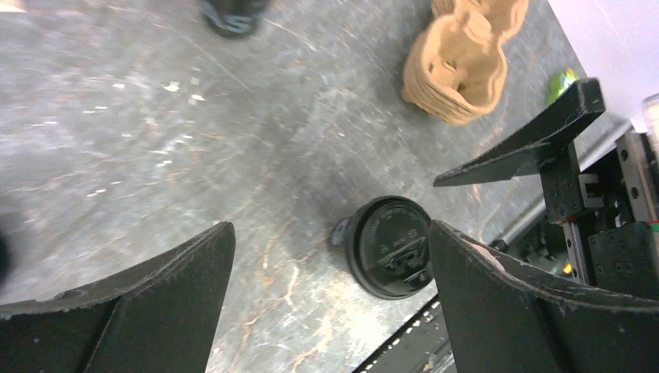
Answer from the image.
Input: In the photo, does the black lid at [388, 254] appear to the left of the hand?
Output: No.
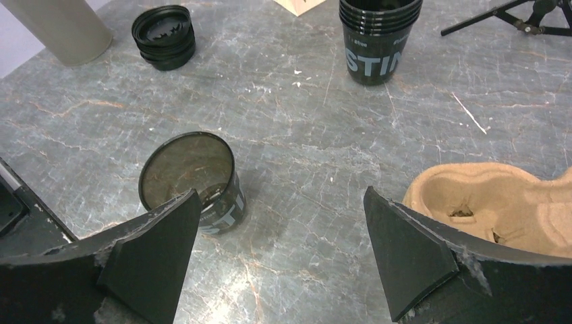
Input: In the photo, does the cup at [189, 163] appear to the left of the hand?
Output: Yes.
